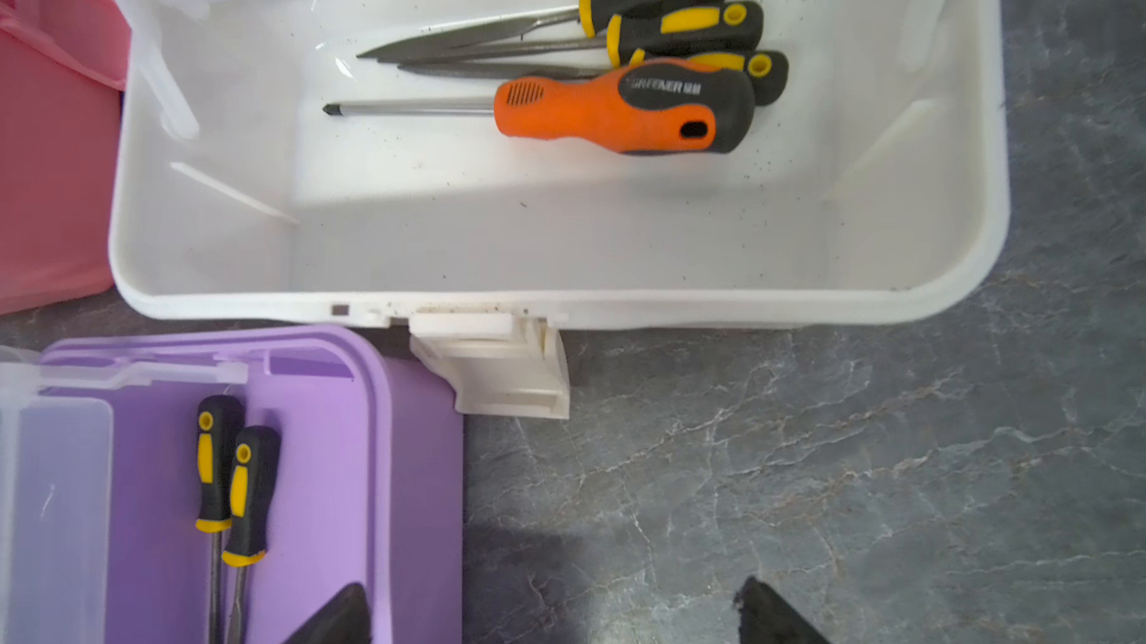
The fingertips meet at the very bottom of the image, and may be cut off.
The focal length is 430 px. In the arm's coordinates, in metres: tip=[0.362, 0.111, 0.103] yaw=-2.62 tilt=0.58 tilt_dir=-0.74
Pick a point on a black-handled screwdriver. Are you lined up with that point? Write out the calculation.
Black-handled screwdriver: pixel (258, 444)
Spot straight below the gripper: (593, 516)
Offset right in the picture ~ -0.157 m
Offset up in the picture ~ 0.027 m
Picture right, in the arm's axes = (cos(yaw), sin(yaw)) = (cos(-2.62), sin(-2.62)) = (-0.867, -0.498)
Picture up, in the arm's axes = (-sin(yaw), cos(yaw)) = (0.498, -0.867)
Move = offset right * picture right + offset up * picture up = -0.157 * (-0.867, -0.498) + 0.027 * (0.498, -0.867) = (0.150, 0.055) m
Goal = tip + move = (0.362, 0.111) + (0.150, 0.055) = (0.512, 0.166) m
Distance to move = sqrt(0.150**2 + 0.055**2) = 0.160 m
Lined up (within 0.02 m)? 0.160 >= 0.02, so no
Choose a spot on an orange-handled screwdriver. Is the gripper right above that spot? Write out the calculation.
Orange-handled screwdriver: pixel (665, 105)
Spot straight below the gripper: (593, 516)
Offset right in the picture ~ 0.031 m
Offset up in the picture ~ 0.146 m
Picture right, in the arm's axes = (cos(yaw), sin(yaw)) = (cos(-2.62), sin(-2.62)) = (-0.867, -0.498)
Picture up, in the arm's axes = (-sin(yaw), cos(yaw)) = (0.498, -0.867)
Move = offset right * picture right + offset up * picture up = 0.031 * (-0.867, -0.498) + 0.146 * (0.498, -0.867) = (0.046, -0.142) m
Goal = tip + move = (0.362, 0.111) + (0.046, -0.142) = (0.408, -0.031) m
Distance to move = sqrt(0.046**2 + (-0.142)**2) = 0.149 m
Lined up (within 0.02 m)? 0.149 >= 0.02, so no
